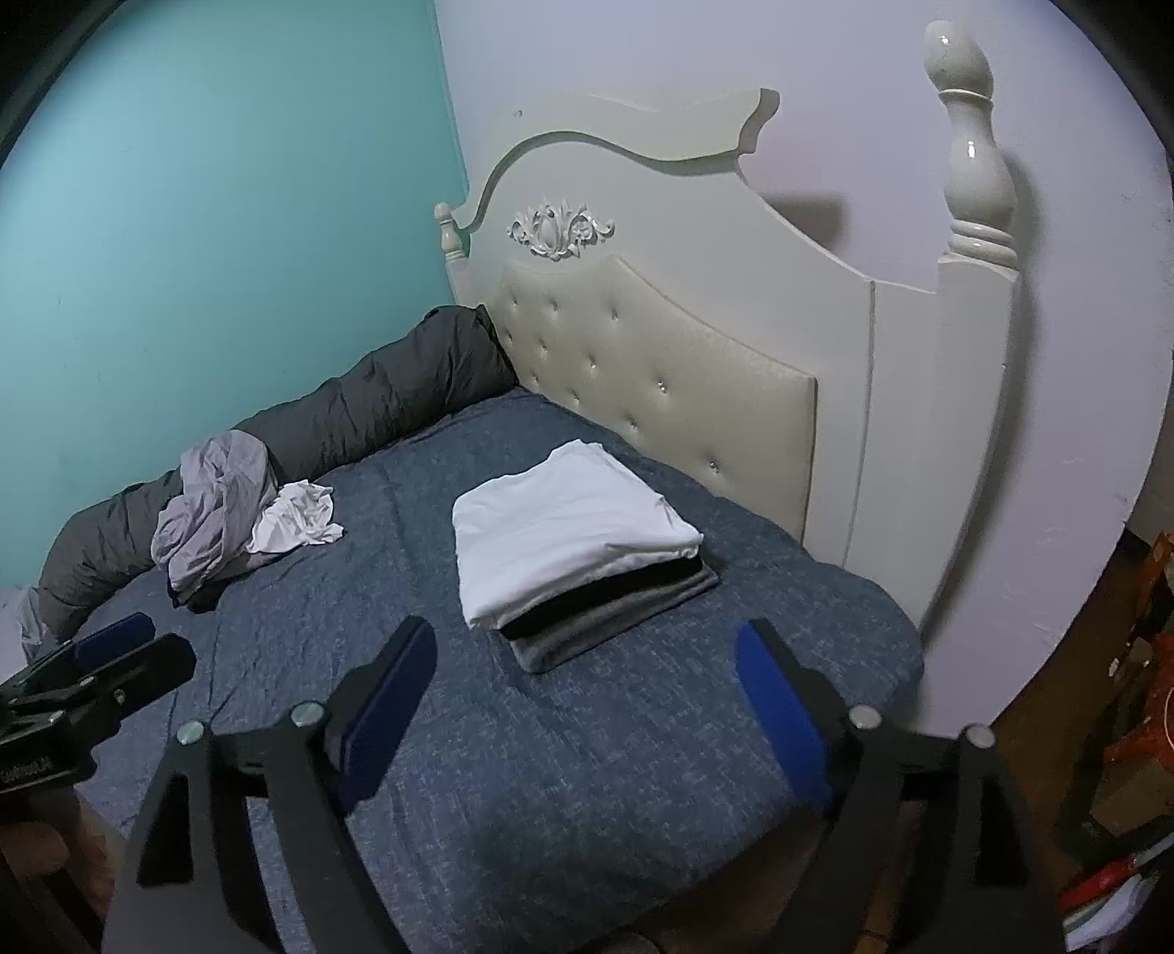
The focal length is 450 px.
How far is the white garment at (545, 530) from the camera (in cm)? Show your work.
Actual span ~ 23.3 cm
Edges: (458, 563), (653, 491)
Apparent span = sqrt((653 - 458)**2 + (563 - 491)**2) = 208 px
Depth = focal length * actual span / apparent span = 450 * 23.3 / 208 = 50.4 cm
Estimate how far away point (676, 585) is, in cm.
48.5
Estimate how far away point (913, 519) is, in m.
0.356
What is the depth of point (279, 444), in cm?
96.3
